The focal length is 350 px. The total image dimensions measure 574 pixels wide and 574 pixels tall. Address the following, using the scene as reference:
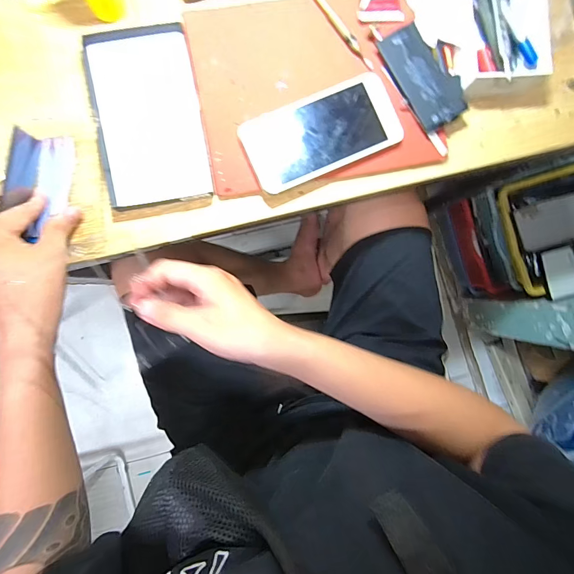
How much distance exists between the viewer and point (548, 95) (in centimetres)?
39.3

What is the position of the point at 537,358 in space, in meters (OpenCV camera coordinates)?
(0.663, 0.190, 0.925)

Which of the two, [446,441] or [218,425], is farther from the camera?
[218,425]

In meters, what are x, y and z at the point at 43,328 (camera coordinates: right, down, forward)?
(-0.208, 0.035, 0.299)

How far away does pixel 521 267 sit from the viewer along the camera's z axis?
0.76 m

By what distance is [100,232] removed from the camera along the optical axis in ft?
1.19

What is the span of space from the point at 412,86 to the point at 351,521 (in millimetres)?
401

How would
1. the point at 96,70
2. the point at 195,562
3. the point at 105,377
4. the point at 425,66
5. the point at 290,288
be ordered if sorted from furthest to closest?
the point at 105,377 > the point at 290,288 > the point at 96,70 > the point at 425,66 > the point at 195,562

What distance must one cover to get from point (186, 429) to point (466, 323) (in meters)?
0.91

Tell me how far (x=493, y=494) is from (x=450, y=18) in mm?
447

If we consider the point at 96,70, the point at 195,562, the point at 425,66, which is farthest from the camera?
the point at 96,70

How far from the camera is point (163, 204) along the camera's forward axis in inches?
14.37

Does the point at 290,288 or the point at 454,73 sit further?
the point at 290,288

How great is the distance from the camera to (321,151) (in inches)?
14.03

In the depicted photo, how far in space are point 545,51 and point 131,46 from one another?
46.4 cm

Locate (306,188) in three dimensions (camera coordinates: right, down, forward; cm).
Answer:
(2.1, -10.3, 36.8)

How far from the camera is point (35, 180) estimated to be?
354 millimetres

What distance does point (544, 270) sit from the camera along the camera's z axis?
2.445ft

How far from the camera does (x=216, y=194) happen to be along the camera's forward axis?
0.36m

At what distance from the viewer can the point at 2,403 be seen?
0.972ft

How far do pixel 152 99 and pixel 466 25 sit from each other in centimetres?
37.3

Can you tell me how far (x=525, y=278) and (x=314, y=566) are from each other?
763 mm

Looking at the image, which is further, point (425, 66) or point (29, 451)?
point (425, 66)
